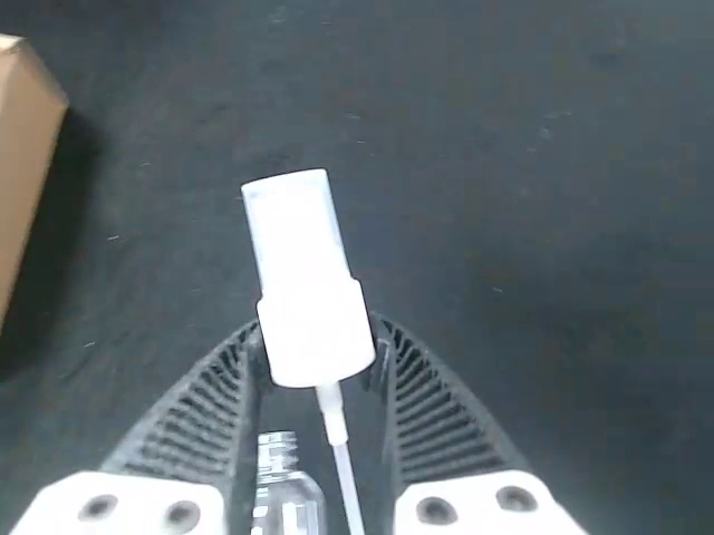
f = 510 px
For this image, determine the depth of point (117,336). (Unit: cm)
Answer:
24.2 cm
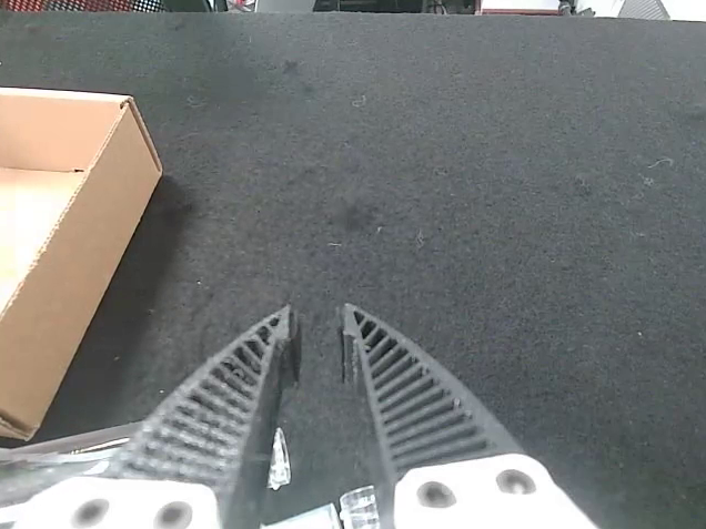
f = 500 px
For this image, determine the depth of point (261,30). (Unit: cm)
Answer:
38.1 cm
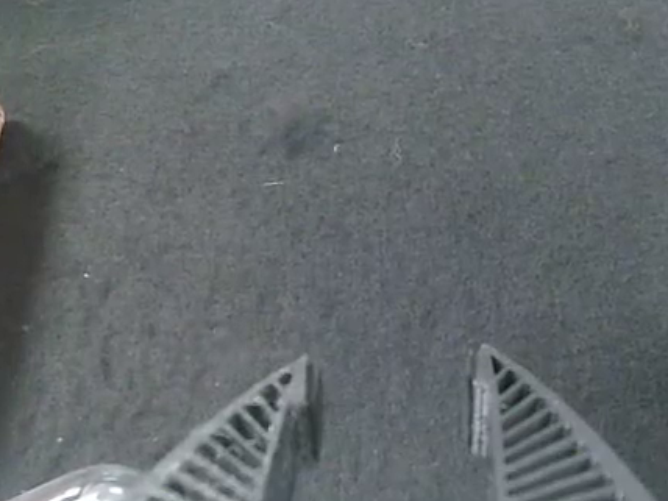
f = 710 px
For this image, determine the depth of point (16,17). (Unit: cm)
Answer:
31.5 cm
